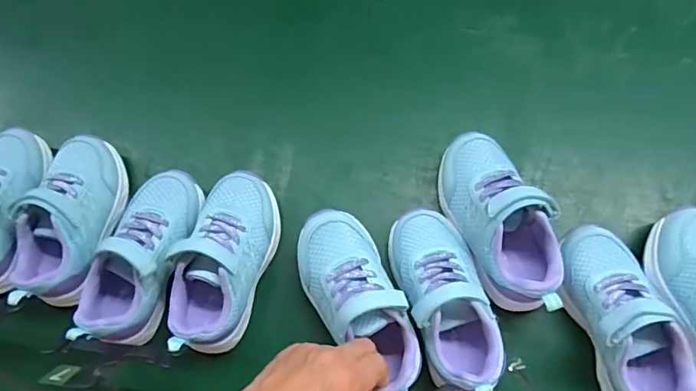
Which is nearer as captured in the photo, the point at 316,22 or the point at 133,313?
the point at 133,313

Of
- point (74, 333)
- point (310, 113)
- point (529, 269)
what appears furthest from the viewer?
point (310, 113)

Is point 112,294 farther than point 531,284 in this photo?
Yes

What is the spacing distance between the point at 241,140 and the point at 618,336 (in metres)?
0.39

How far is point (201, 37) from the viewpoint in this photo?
57.9 centimetres

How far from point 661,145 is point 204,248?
17.59 inches

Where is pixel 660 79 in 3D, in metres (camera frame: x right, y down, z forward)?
(0.323, -0.120, 0.518)

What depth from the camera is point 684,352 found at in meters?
0.38

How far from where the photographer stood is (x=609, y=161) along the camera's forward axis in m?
0.49

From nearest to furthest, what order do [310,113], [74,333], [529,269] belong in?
[74,333]
[529,269]
[310,113]

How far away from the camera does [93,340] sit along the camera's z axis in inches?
15.88

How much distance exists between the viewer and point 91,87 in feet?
1.84

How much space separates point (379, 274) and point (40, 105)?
0.42 m

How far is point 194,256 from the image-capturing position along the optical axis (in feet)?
1.39

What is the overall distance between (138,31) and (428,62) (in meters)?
0.34

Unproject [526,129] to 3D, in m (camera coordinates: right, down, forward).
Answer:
(0.179, -0.066, 0.503)

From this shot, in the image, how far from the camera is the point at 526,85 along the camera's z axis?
51.5 centimetres

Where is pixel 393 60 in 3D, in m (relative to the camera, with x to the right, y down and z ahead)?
(0.050, -0.147, 0.544)

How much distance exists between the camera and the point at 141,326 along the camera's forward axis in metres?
0.44

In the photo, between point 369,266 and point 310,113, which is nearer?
point 369,266

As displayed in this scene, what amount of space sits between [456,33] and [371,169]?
0.588ft

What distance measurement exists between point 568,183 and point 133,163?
1.440 feet

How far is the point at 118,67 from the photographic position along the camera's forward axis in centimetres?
56.6
